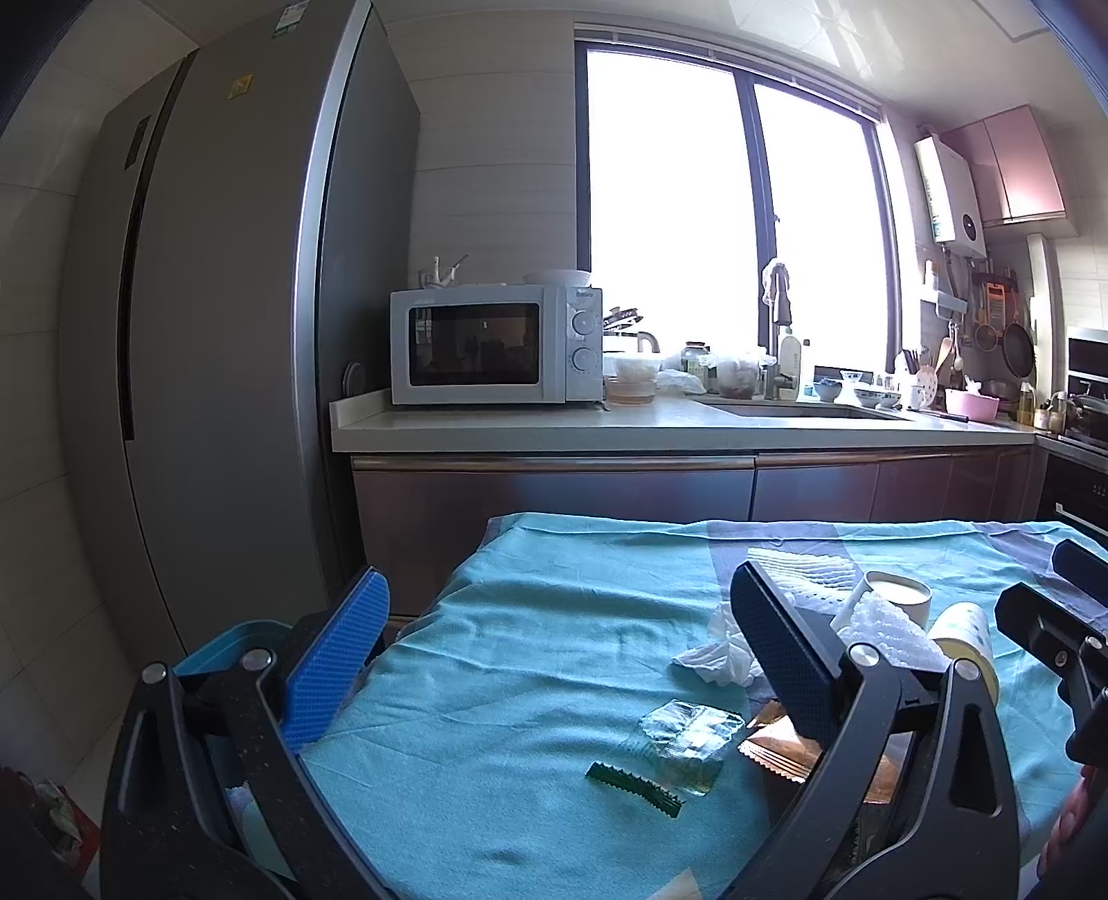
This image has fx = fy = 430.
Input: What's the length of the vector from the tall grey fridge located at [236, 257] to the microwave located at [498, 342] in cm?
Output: 52.5 centimeters
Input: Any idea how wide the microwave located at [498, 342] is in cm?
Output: 23.6 centimeters
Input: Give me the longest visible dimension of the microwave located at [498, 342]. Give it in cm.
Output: 43.1 centimeters
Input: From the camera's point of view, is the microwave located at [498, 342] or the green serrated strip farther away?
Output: The microwave
